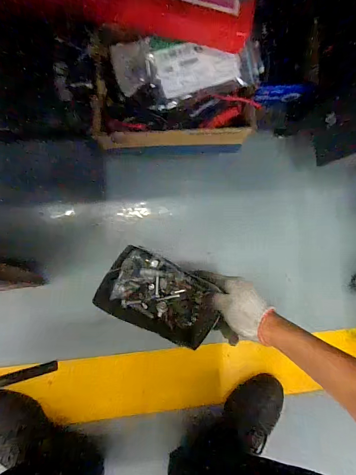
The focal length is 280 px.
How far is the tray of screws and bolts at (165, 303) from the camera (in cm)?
54.5
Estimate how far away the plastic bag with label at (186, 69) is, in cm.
45.0
